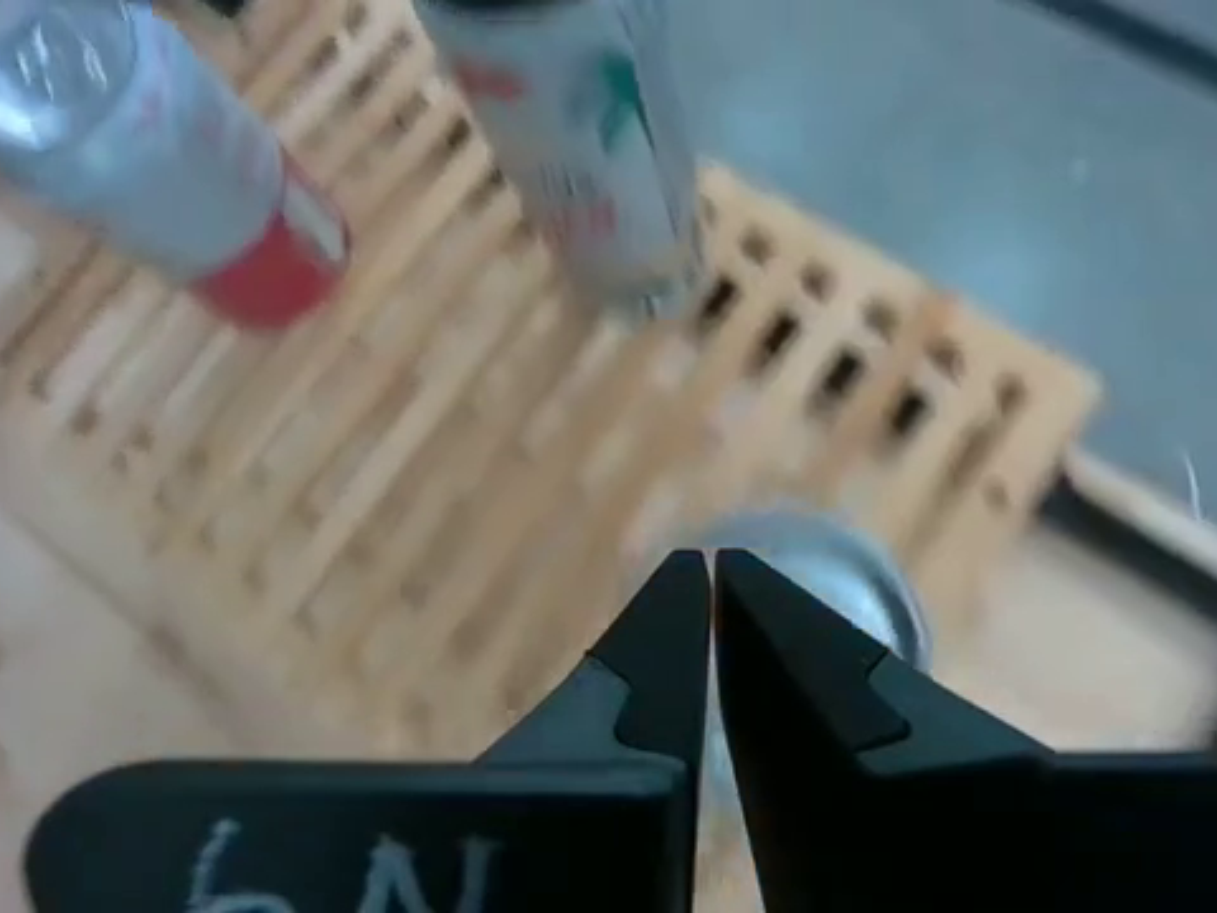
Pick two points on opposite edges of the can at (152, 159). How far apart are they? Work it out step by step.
Actual size ~ 5.8 cm
Opposite edges: (87, 225), (227, 85)
Size in the image = sqrt((227 - 87)**2 + (225 - 85)**2) = 198 px
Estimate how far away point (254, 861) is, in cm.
3.7
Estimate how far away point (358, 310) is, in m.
0.33
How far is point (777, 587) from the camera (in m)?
0.09
